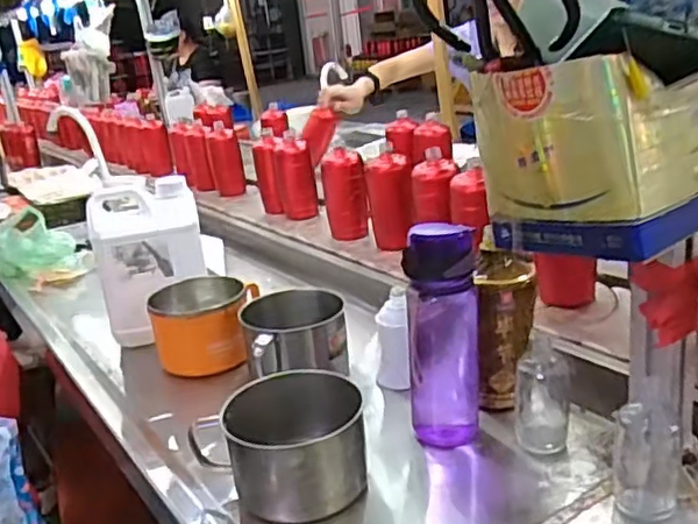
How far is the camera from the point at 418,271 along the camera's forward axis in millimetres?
679

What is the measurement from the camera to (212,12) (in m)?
2.653

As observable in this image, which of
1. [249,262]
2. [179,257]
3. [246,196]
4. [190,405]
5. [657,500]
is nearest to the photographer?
[657,500]

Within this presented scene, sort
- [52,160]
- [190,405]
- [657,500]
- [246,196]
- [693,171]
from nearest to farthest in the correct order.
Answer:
[693,171] < [657,500] < [190,405] < [246,196] < [52,160]

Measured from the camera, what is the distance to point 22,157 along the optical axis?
8.341 ft

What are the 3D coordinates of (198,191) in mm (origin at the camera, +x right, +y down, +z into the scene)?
(-401, -187, 1849)

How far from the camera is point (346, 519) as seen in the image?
2.202ft

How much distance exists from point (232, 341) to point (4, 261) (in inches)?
27.53

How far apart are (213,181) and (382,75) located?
599 mm

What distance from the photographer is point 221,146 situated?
1.782 metres

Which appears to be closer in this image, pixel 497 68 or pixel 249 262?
pixel 497 68

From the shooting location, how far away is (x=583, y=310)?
0.946 m

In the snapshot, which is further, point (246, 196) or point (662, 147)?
point (246, 196)

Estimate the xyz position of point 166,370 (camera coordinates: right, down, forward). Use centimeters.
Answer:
(-24.3, 14.5, 92.5)

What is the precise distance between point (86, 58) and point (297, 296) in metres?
1.160

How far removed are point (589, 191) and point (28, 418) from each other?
1006mm

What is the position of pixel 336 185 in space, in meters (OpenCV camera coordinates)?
(-0.023, -0.144, 1.321)

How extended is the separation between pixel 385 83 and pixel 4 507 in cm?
156.8

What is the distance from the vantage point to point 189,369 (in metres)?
0.906

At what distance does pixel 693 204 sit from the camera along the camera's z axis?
0.493 meters

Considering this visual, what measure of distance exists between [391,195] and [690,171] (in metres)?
0.761

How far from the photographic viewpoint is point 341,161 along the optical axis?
1312mm

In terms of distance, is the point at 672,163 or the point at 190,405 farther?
the point at 190,405
